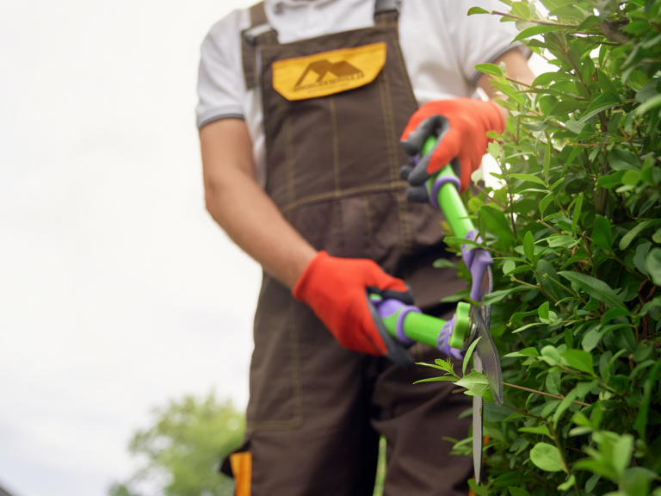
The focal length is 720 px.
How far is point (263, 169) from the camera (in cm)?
134.2
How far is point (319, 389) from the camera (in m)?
1.17
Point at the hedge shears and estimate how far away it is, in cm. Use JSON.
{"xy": [464, 315], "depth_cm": 86.1}
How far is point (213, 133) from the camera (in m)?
1.33
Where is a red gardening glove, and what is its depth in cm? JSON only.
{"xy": [350, 300], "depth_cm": 109.2}
